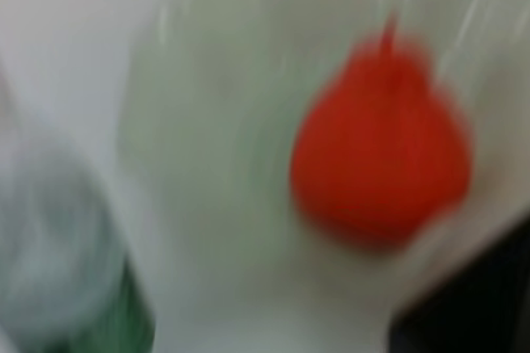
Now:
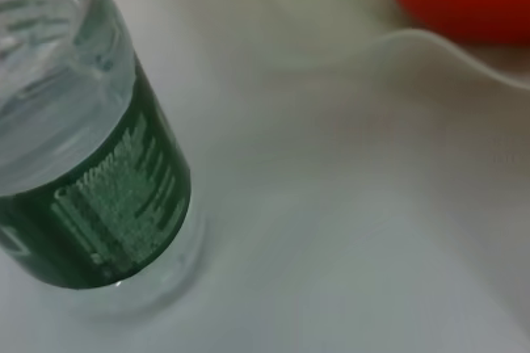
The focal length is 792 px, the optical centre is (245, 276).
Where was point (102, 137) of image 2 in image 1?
[102, 298]
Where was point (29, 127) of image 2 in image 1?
[60, 292]
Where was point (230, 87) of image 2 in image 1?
[187, 261]
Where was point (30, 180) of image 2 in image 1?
[56, 322]
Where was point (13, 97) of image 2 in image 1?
[53, 275]
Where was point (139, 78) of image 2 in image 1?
[126, 262]
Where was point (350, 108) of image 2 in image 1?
[268, 280]
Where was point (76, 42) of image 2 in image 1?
[92, 245]
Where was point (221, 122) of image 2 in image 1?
[179, 285]
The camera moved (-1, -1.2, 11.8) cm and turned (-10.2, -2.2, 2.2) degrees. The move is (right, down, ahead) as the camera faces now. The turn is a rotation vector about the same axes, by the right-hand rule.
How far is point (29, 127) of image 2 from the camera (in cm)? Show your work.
Match in image 1: (60, 292)
Lens distortion: small
With the camera's turn undone = (60, 292) rotated by (10.2, 2.2, -2.2) degrees = (88, 157)
Parallax in x = 88 - 29 = 59 px
Pixels from centre = 88 - 245 = -157 px
Depth = (focal length · move right - pixels from centre · move ahead) / parallax = (792 · (-1) - (-157) · 11.8) / 59 = (-792 - (-1852.6)) / 59 = 1060.6 / 59 = 18.0 cm
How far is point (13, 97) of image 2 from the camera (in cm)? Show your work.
Match in image 1: (53, 275)
Lens distortion: small
With the camera's turn undone = (53, 275) rotated by (10.2, 2.2, -2.2) degrees = (80, 140)
Parallax in x = 80 - 13 = 67 px
Pixels from centre = 80 - 245 = -165 px
Depth = (focal length · move right - pixels from centre · move ahead) / parallax = (792 · (-1) - (-165) · 11.8) / 67 = (-792 - (-1947)) / 67 = 1155 / 67 = 17.2 cm
